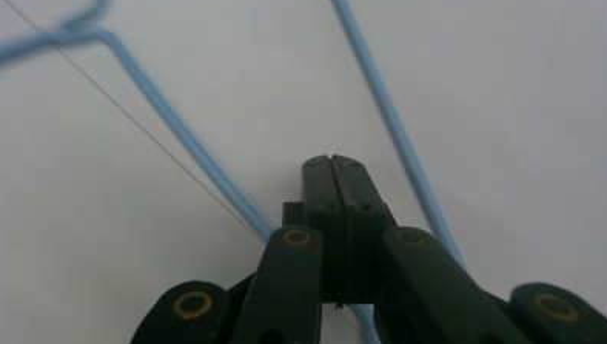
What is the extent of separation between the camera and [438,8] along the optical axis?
138 millimetres

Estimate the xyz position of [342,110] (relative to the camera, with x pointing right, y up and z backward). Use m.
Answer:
(0.015, 0.024, -0.129)

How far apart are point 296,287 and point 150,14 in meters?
0.135

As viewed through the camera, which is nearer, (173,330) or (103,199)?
(173,330)

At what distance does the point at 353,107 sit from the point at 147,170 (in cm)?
8.1

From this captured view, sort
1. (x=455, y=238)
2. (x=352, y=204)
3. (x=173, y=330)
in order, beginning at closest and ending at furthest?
(x=173, y=330) < (x=352, y=204) < (x=455, y=238)

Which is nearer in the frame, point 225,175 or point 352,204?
point 352,204

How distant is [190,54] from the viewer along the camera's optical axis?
13.4 centimetres

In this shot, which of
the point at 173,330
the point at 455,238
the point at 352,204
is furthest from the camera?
the point at 455,238

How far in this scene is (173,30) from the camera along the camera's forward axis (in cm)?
13.6

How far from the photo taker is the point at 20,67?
13.3 cm

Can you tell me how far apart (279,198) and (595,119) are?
12.3cm

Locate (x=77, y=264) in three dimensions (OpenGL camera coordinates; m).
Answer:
(-0.080, -0.033, -0.117)

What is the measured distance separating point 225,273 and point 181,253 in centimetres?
1.7

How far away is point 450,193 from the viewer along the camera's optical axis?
12.2 centimetres

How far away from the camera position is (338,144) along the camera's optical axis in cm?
12.6

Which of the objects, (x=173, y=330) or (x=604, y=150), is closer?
(x=173, y=330)

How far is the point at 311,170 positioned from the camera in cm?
9.2

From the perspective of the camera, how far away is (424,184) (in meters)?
0.122

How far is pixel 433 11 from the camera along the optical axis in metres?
0.138

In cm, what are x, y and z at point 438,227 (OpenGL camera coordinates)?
(4.8, -2.0, -11.9)

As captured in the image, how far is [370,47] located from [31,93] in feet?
0.447

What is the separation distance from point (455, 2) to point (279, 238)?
0.129 metres
